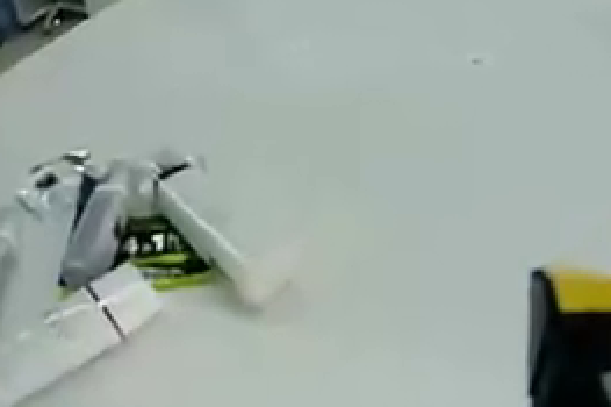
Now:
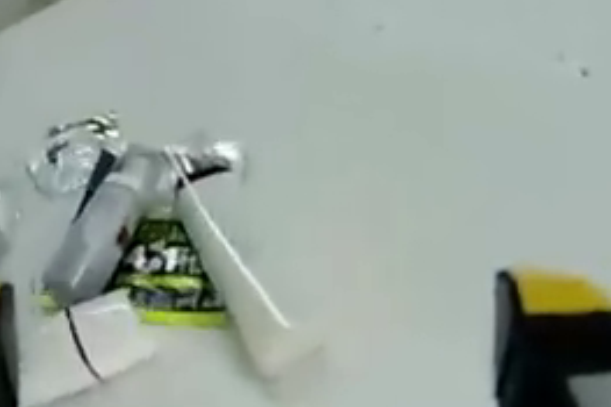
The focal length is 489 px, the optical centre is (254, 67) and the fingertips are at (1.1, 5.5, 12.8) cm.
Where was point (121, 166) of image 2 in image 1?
[106, 179]
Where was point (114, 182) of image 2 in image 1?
[103, 190]
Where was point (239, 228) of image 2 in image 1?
[212, 210]
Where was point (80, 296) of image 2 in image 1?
[93, 274]
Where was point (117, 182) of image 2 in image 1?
[105, 190]
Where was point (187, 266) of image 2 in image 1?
[173, 246]
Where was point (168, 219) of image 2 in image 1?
[150, 216]
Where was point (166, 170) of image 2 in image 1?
[144, 180]
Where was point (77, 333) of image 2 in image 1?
[101, 298]
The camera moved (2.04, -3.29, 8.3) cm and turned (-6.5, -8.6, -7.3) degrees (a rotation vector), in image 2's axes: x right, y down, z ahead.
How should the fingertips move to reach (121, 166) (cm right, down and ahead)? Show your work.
In image 1: (106, 179)
Lens distortion: small
Without the rotation = (106, 179) rotated by (6.5, 8.6, 7.3) degrees = (176, 105)
Shift in y = 105 - 166 = -61 px
Pixels from centre = 105 - 67 = 38 px
Depth = (focal length * move down - pixels from centre * move ahead) / shift = (489 * (-3.29) - 38 * 8.3) / (-61) = (-1608.81 - 315.4) / (-61) = -1924.21 / (-61) = 31.5 cm
Right of the camera: about -8.9 cm
Down from the camera: about 6.6 cm
Offset = (right, down, depth) - fingertips = (-8.9, 6.6, 31.5) - (1.1, 5.5, 12.8) = (-10.0, 1.1, 18.7) cm
Between the fingers? no
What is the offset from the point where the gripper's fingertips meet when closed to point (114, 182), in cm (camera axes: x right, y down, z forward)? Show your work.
In image 1: (103, 190)
Lens distortion: small
Without the rotation = (103, 190) rotated by (6.5, 8.6, 7.3) degrees = (172, 115)
Shift in y = 115 - 182 = -67 px
Pixels from centre = 115 - 67 = 48 px
Depth = (focal length * move down - pixels from centre * move ahead) / shift = (489 * (-3.29) - 48 * 8.3) / (-67) = (-1608.81 - 398.4) / (-67) = -2007.21 / (-67) = 30.0 cm
Right of the camera: about -9.0 cm
Down from the camera: about 7.4 cm
Offset = (right, down, depth) - fingertips = (-9.0, 7.4, 30.0) - (1.1, 5.5, 12.8) = (-10.1, 1.9, 17.2) cm
Between the fingers? no
